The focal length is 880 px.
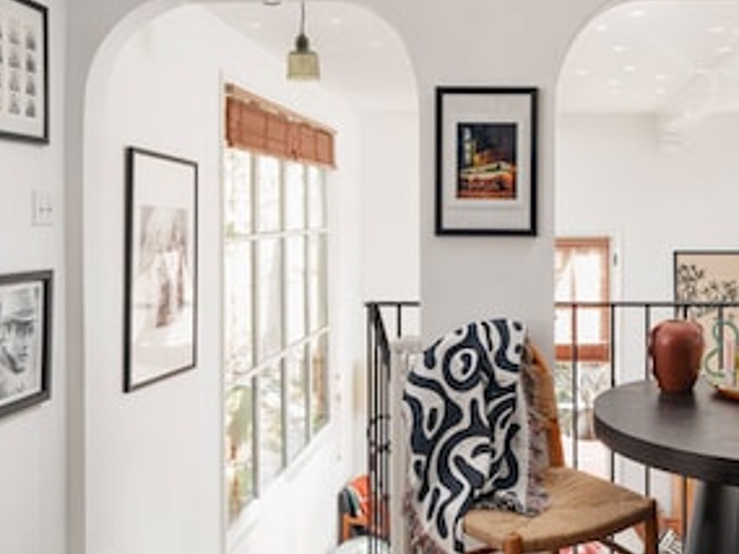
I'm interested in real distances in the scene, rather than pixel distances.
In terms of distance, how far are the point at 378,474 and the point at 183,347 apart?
4.92 ft

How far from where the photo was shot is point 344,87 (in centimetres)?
706

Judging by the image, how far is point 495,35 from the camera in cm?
282

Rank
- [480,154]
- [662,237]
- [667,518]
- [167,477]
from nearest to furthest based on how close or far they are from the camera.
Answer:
[480,154] → [167,477] → [667,518] → [662,237]

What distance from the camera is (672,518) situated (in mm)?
6262

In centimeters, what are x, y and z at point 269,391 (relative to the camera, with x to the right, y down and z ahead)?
(-64, 76, 620)

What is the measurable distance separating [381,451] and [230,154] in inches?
97.6

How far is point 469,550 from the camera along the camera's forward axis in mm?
2689

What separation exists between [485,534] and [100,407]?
1.59 m

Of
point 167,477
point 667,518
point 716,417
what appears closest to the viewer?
point 716,417

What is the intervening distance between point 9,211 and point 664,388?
1976mm

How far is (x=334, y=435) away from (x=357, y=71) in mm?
3345

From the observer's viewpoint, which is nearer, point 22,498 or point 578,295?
point 22,498

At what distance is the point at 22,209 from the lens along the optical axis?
283 cm

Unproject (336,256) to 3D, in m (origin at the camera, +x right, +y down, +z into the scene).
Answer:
(-0.25, -0.20, 8.08)

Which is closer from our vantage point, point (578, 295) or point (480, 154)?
point (480, 154)

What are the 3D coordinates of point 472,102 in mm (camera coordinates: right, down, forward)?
(344, -575, 2835)

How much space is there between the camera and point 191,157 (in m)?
4.39

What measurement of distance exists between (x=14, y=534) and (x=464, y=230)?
163 cm

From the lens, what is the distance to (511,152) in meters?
2.83

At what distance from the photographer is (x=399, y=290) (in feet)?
28.8

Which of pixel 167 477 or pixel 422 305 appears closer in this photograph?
pixel 422 305

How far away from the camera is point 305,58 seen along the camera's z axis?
14.1 feet
